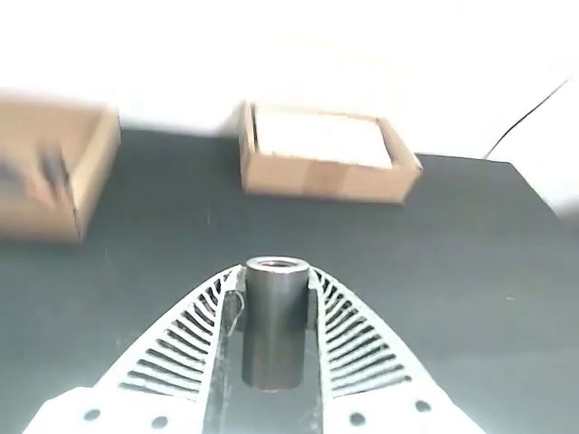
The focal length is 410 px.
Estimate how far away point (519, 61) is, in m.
0.495
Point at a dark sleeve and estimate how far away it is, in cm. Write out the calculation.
Pixel: (273, 334)
Opposite edges: (245, 322), (307, 324)
Apparent size = √((307 - 245)² + (324 - 322)²) = 62 px
Physical size ≈ 1.9 cm
Depth = focal length · physical size / apparent size = 410 · 1.9 / 62 = 12.6 cm
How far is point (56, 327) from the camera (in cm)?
26.8
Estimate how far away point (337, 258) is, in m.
0.378
